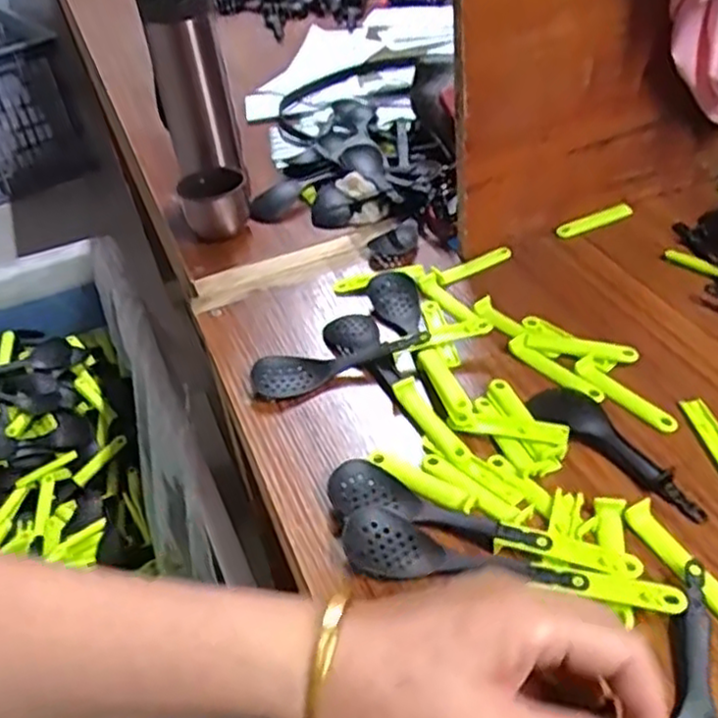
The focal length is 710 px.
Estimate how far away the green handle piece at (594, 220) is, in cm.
64.7
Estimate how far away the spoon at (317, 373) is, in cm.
51.7
